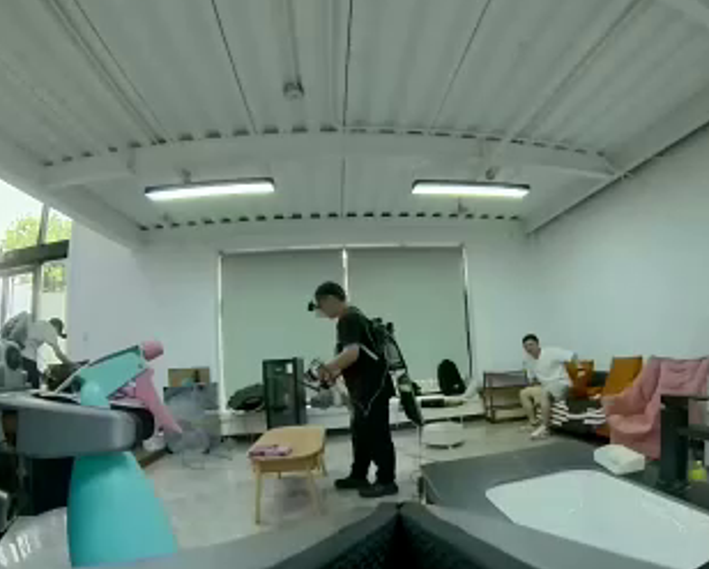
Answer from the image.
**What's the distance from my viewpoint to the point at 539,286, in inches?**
Roughly 180.6 inches from the viewpoint.

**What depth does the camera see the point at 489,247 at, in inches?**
Looks like 188.2 inches.

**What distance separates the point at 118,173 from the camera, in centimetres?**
Looks like 282.6 centimetres.

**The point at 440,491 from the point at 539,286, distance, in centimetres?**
roughly 466.7 centimetres

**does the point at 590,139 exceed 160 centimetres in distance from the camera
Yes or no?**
Yes.

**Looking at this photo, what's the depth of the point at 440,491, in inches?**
It's roughly 25.9 inches from the lens.

